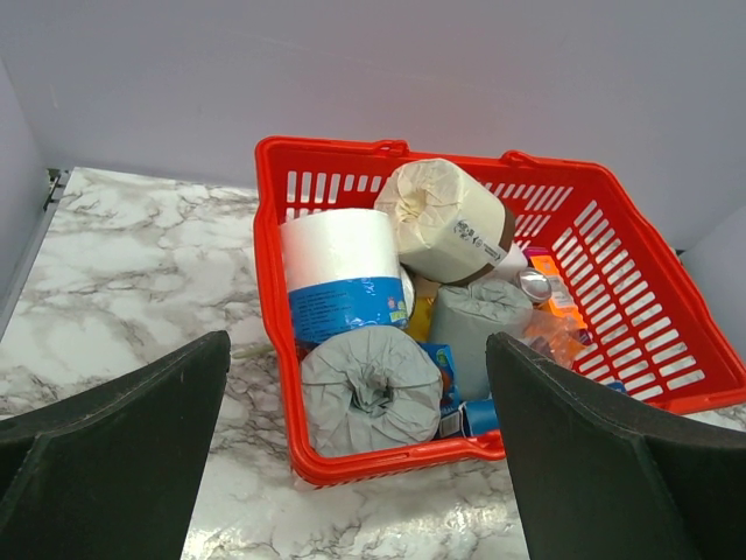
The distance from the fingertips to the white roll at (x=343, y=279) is 0.231 meters.
